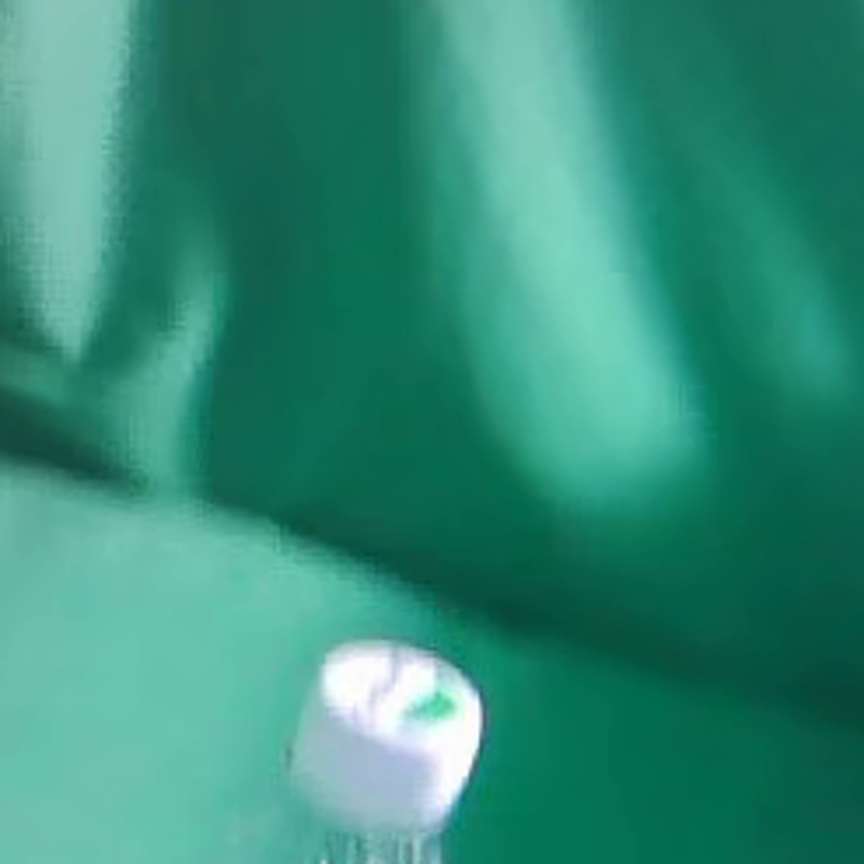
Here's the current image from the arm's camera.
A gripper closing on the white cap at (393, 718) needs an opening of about 3.1 cm.
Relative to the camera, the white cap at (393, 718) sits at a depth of 30.7 cm.
